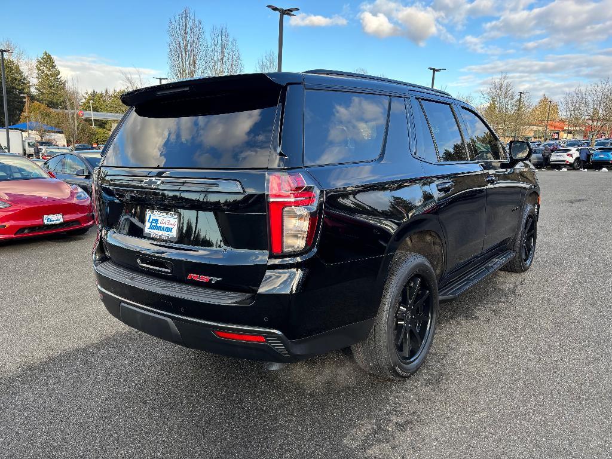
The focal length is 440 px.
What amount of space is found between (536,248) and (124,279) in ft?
19.5

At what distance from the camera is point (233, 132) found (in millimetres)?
2309

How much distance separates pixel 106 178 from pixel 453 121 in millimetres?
2732

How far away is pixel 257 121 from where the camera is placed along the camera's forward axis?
2.27 metres

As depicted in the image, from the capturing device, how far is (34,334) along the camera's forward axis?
11.8 ft

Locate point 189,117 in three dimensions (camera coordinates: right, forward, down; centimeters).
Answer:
(-67, 253, -64)

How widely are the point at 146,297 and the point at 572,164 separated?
30927 millimetres

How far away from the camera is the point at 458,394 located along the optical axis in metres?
2.75

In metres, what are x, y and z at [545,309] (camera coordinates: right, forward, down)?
(2.25, 4.16, 0.75)

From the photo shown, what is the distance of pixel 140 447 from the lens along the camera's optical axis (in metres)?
2.28

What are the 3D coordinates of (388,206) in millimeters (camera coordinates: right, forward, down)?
(479, 2588, -134)

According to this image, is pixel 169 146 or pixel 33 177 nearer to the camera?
pixel 169 146

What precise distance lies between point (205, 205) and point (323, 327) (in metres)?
0.87

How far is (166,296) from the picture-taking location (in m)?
2.35

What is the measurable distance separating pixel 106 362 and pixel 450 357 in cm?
247

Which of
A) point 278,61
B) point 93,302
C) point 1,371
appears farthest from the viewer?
point 278,61

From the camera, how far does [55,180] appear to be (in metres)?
7.32

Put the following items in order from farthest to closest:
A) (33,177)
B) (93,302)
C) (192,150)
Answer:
(33,177), (93,302), (192,150)

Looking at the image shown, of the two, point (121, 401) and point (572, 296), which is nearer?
point (121, 401)

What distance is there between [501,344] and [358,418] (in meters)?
1.54

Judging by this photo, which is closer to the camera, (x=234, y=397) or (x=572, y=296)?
(x=234, y=397)

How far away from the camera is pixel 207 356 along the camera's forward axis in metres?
3.25

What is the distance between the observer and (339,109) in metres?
2.53
